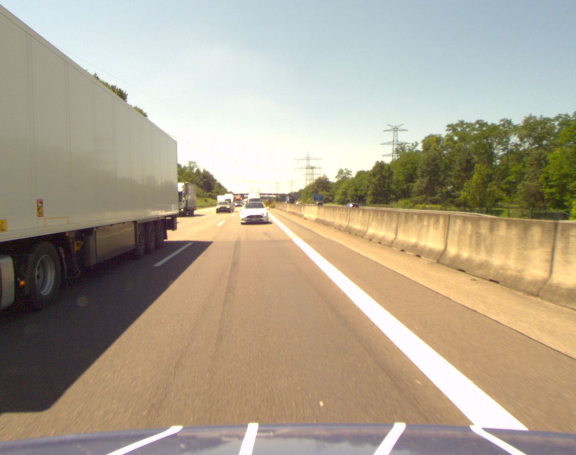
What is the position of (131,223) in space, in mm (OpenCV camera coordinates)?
(-3950, -102, 10485)

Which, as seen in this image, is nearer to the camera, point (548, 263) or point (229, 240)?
point (548, 263)

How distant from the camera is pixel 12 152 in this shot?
205 inches

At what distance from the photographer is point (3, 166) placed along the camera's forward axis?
198 inches

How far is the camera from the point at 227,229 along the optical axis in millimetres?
24771

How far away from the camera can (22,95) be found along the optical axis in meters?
5.47

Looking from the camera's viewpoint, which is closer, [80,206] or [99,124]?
[80,206]

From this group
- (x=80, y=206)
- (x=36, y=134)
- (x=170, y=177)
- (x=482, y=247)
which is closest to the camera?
(x=36, y=134)

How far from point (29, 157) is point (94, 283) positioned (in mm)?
3854

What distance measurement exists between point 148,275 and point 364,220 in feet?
34.4

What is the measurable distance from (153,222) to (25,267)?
7.20m

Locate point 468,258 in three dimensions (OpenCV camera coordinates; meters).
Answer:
(3.61, 0.60, 9.24)

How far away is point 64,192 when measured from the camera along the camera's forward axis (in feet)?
22.0

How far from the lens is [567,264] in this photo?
6470 mm

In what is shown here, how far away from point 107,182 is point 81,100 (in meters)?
1.88

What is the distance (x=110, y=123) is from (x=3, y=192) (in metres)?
4.42

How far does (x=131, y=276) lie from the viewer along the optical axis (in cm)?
965

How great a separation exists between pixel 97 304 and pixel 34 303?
4.02 feet

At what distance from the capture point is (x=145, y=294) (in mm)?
7796

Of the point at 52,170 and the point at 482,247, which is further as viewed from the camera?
the point at 482,247

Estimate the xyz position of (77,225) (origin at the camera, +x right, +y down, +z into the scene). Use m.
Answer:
(-3.69, -0.03, 7.25)

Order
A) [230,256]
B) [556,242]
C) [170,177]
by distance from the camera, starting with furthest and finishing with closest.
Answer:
[170,177] > [230,256] > [556,242]

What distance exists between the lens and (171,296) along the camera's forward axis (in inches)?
296
